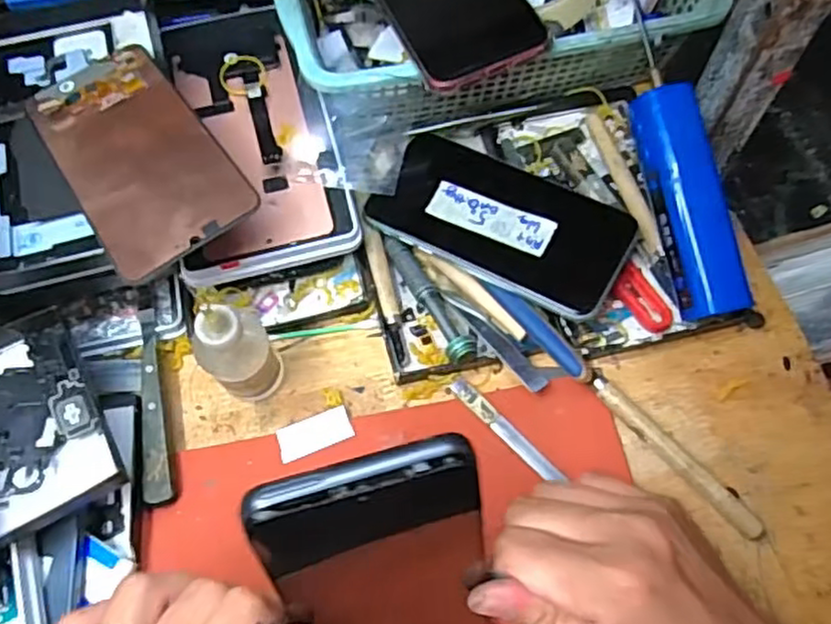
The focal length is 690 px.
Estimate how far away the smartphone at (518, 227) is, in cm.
39.7
